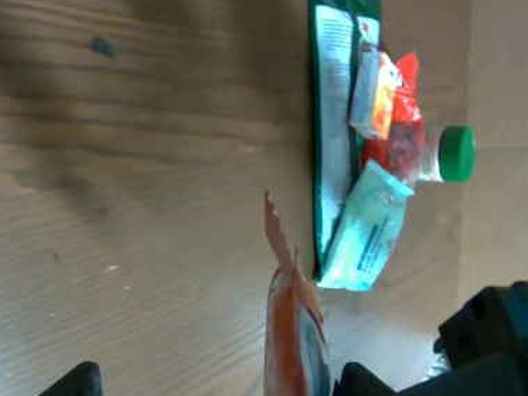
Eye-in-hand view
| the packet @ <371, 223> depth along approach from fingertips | 335 mm |
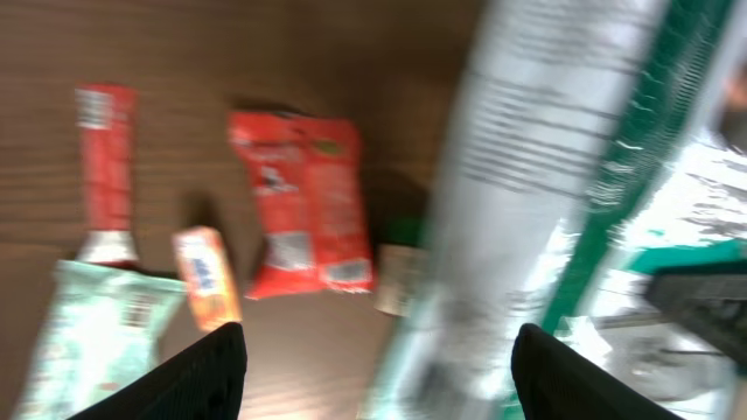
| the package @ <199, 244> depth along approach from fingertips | 167 mm |
